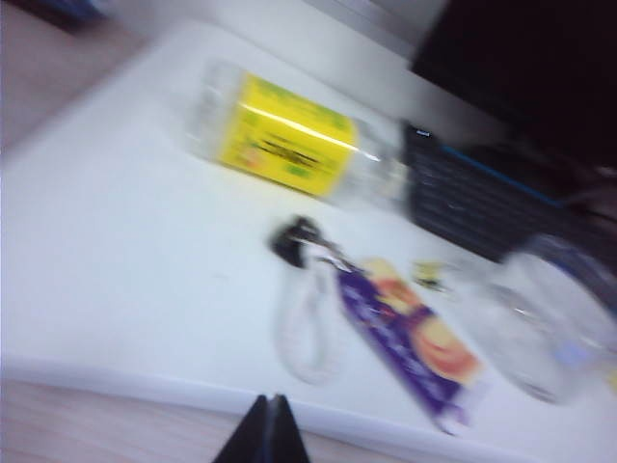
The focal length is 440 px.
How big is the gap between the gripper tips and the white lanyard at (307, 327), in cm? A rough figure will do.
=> Looks like 14 centimetres.
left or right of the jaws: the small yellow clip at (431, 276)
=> Hmm, right.
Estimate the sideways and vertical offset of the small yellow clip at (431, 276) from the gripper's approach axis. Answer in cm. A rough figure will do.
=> The gripper should go 9 centimetres to the right and 11 centimetres down.
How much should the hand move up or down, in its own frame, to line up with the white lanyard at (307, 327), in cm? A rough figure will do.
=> In the end effector's frame, the vertical correction needed to align with the white lanyard at (307, 327) is 8 centimetres down.
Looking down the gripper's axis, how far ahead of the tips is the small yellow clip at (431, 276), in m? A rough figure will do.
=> Approximately 0.21 metres.
